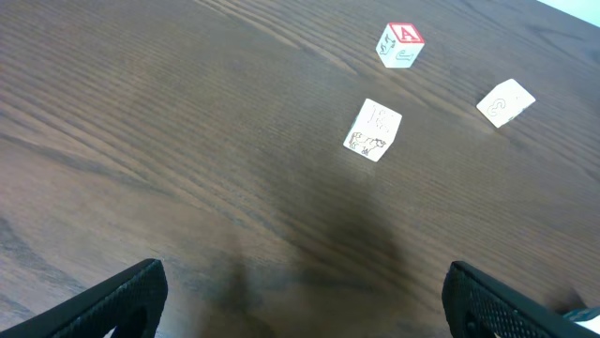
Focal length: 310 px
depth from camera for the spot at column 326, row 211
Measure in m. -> 0.210 m
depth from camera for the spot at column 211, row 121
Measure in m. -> 0.226 m
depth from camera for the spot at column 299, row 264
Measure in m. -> 0.188 m
